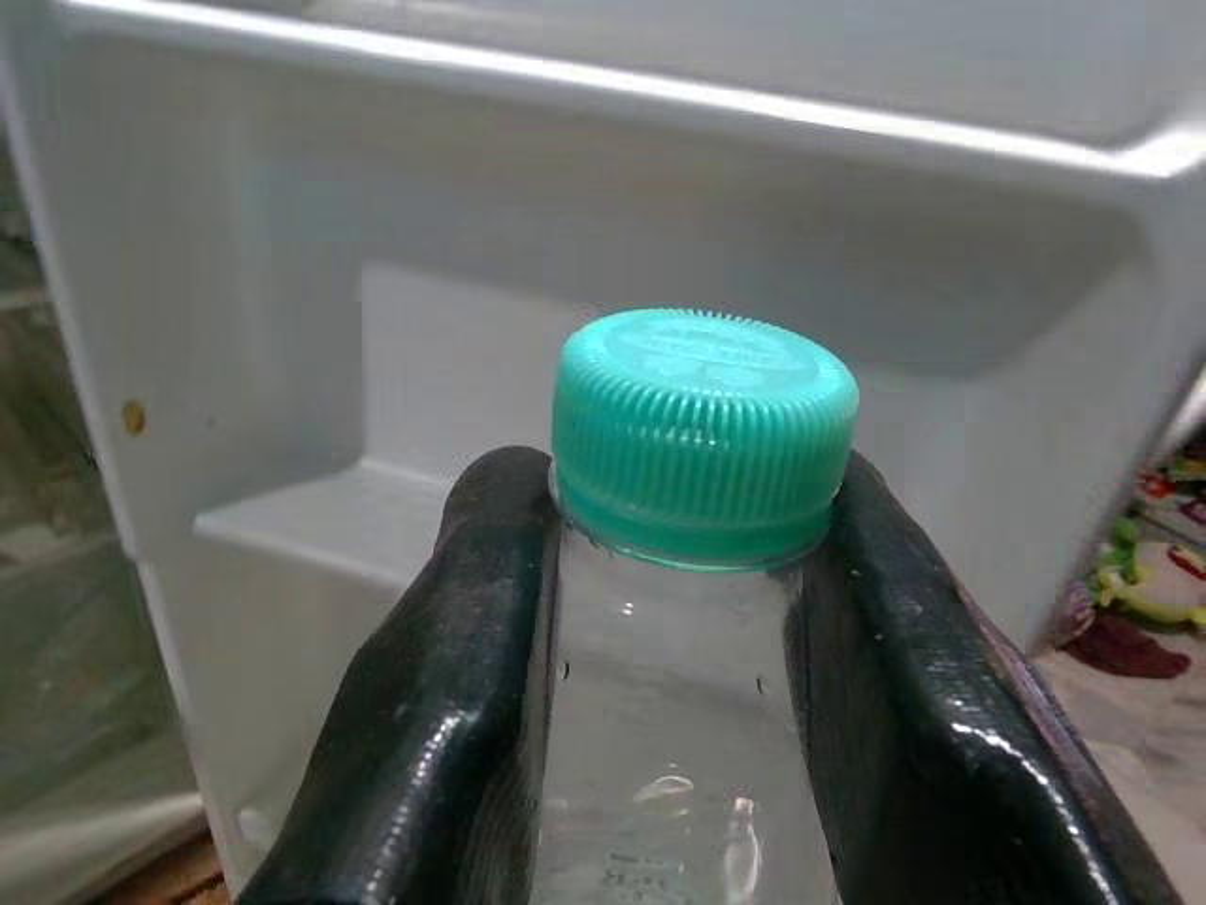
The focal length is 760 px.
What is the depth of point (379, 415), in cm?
34.5
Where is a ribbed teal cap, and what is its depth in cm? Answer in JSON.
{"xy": [701, 434], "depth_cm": 6.7}
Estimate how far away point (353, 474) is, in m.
0.36
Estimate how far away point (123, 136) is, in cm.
26.6
